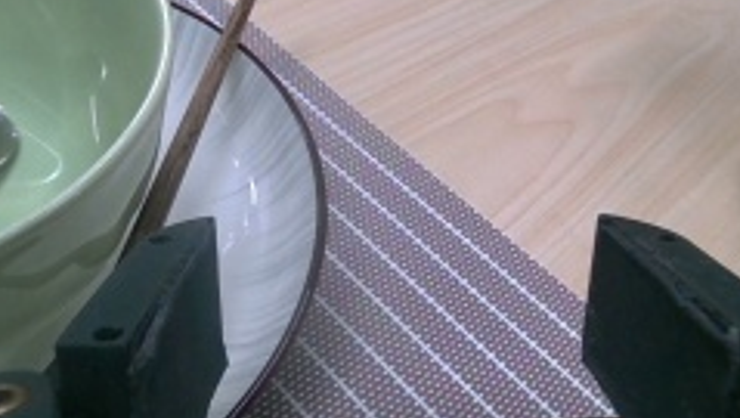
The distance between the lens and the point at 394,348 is 18.4 cm.
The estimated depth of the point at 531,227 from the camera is 22.3 cm.
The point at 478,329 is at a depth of 19.3 cm.
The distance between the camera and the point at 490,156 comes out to 24.1 cm.
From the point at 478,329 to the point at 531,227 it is 4.7 cm.
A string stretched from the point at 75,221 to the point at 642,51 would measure 26.7 cm.
